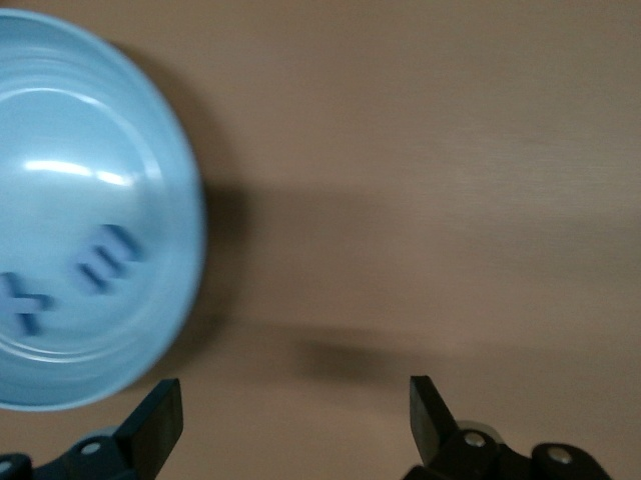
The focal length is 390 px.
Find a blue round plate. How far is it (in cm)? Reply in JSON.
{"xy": [103, 219], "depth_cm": 21.3}
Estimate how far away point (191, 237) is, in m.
0.201
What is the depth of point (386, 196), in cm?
19.4
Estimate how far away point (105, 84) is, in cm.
19.6
